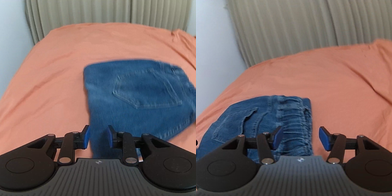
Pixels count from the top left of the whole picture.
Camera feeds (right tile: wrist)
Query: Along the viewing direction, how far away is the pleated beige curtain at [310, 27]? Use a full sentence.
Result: Measured from the camera, the pleated beige curtain at [310, 27] is 115 cm away.
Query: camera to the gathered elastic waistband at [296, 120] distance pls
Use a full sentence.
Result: From the lens, the gathered elastic waistband at [296, 120] is about 23 cm away.
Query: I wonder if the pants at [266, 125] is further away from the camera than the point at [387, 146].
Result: Yes
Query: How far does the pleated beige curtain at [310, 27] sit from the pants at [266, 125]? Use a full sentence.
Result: The Euclidean distance from the pants at [266, 125] to the pleated beige curtain at [310, 27] measures 131 cm.
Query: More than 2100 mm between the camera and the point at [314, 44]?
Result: No
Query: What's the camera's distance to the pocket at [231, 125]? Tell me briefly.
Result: The pocket at [231, 125] is at a depth of 28 cm.
